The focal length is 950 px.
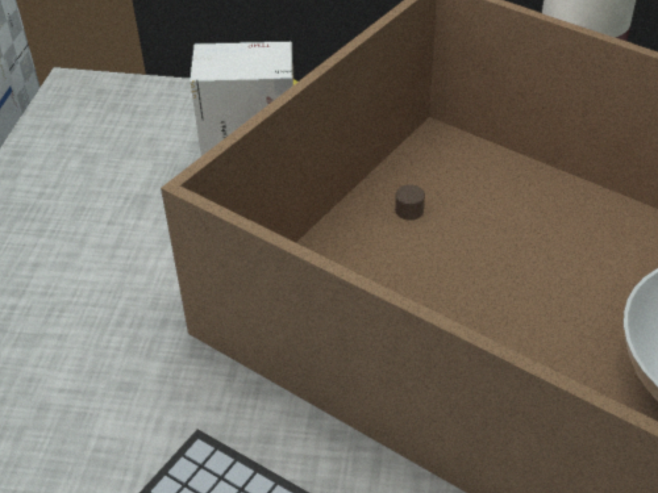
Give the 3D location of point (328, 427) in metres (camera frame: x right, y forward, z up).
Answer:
(0.000, 0.772, -0.146)

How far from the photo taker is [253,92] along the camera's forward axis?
2.810 ft

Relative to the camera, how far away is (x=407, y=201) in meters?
0.926

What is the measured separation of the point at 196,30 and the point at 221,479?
87.8 centimetres

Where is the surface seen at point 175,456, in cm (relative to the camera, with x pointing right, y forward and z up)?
(-11.7, 74.1, -16.1)

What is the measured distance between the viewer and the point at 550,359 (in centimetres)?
81.0

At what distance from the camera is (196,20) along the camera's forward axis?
1424 mm

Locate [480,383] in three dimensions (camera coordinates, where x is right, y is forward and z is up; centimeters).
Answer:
(10.2, 63.0, -9.1)

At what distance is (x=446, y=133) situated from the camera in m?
1.040

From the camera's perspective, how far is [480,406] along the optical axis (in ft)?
2.121

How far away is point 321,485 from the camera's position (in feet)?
2.409

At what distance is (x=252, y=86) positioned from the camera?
0.851 metres

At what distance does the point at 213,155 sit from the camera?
0.754 m
